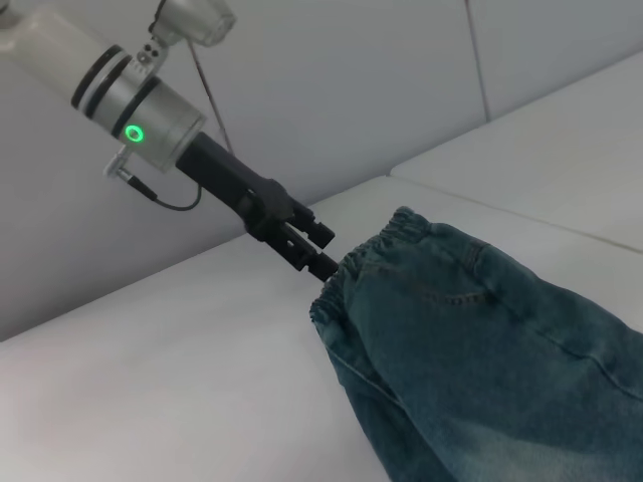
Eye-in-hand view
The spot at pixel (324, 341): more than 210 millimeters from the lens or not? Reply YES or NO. YES
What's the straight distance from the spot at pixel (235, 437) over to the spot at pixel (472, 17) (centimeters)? 69.4 centimeters
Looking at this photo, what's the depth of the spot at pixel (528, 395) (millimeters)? 385 millimeters
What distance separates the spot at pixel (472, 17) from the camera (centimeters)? 88.1 centimeters
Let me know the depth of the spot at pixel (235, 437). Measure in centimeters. 44.6 centimeters
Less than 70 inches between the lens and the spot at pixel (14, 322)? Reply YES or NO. YES
